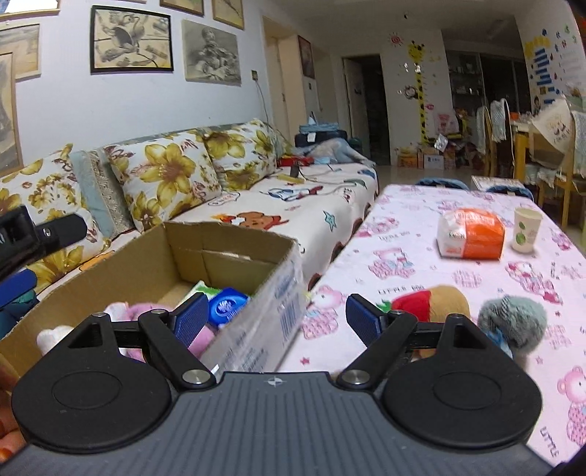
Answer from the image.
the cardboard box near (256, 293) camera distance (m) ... 0.17
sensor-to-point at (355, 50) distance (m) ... 2.81
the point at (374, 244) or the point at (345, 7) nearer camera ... point at (374, 244)
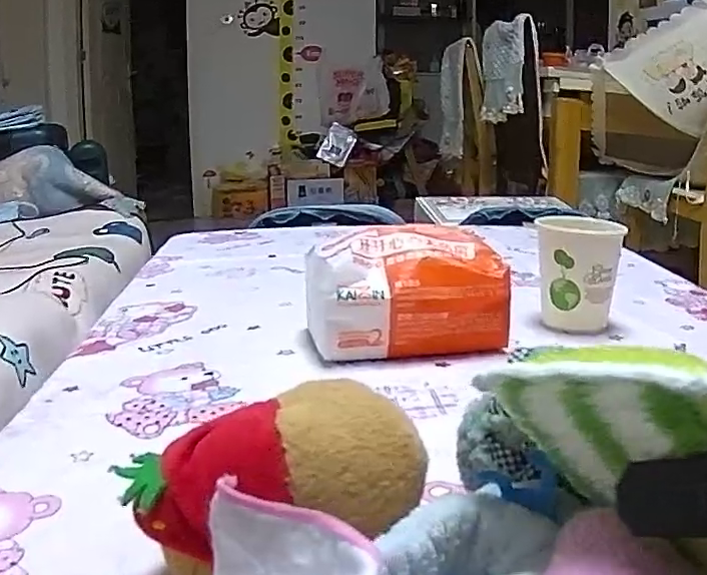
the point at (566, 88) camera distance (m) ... 1.73
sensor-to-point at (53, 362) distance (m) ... 0.81
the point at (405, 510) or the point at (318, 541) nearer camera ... point at (318, 541)
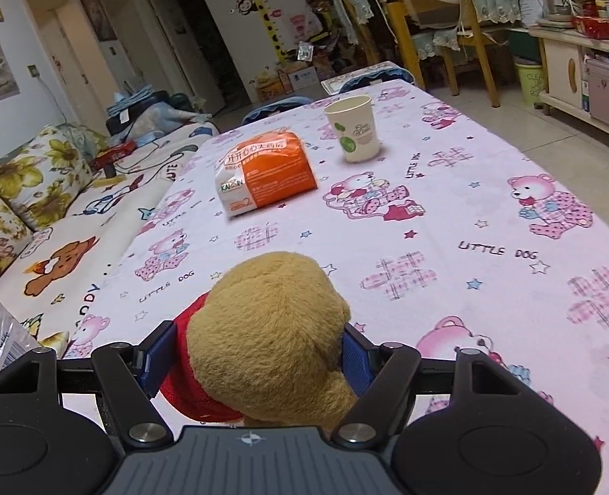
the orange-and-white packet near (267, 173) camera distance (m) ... 0.36
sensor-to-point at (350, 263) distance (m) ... 0.26
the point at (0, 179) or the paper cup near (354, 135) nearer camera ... paper cup near (354, 135)
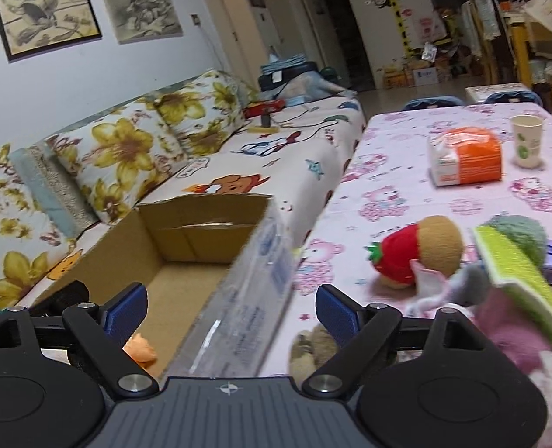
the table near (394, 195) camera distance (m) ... 0.43
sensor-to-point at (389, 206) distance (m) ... 0.41
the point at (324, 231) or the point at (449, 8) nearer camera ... point at (324, 231)
